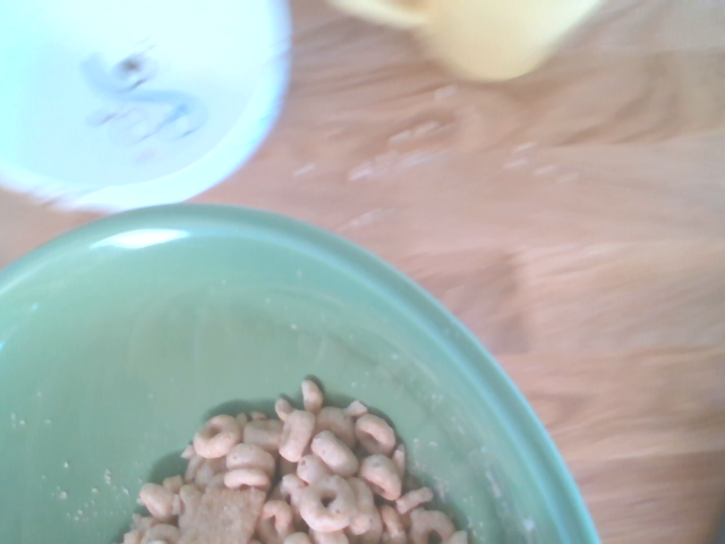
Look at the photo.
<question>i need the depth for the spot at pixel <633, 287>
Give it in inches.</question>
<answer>approx. 13.0 inches</answer>
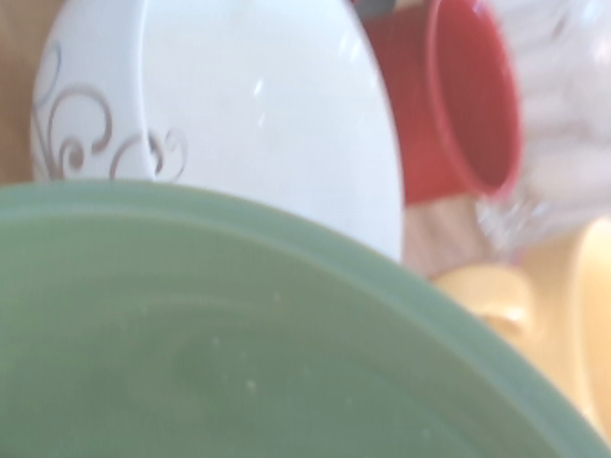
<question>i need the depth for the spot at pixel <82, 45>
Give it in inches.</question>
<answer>approx. 11.1 inches</answer>
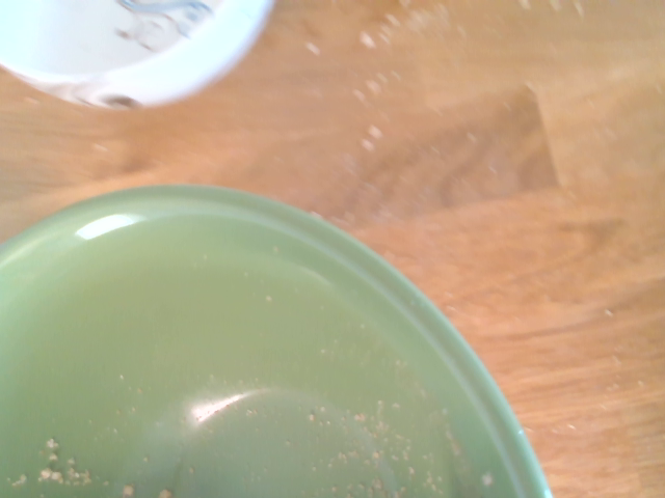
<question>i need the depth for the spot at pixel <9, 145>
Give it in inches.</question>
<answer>approx. 12.6 inches</answer>
